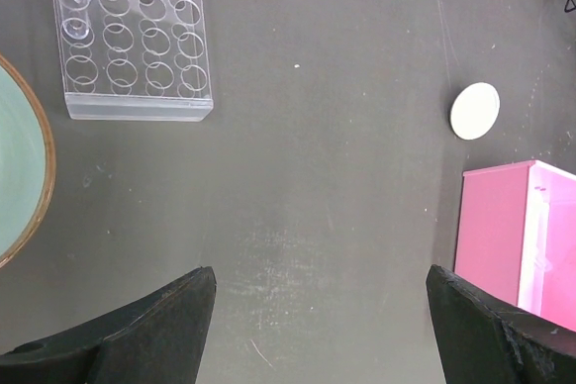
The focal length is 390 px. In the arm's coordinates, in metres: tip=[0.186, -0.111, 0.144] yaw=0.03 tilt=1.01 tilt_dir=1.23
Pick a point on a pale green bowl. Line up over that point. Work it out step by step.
Pale green bowl: pixel (14, 167)
Where the gripper would land: (223, 261)
Error right in the image ≈ -0.112 m
Error up in the image ≈ 0.048 m
Image right, in the arm's axes = (cos(yaw), sin(yaw)) = (cos(0.03), sin(0.03)) = (1.000, 0.030)
Image up, in the arm's axes = (-sin(yaw), cos(yaw)) = (-0.030, 1.000)
Move = error right × image right + error up × image up = -0.112 × (1.000, 0.030) + 0.048 × (-0.030, 1.000) = (-0.113, 0.045) m
Target = tip + move = (0.186, -0.111) + (-0.113, 0.045) = (0.073, -0.066) m
Distance to move = √((-0.113)² + 0.045²) = 0.122 m
Lined up already (within 0.02 m)? 0.122 ≥ 0.02, so no
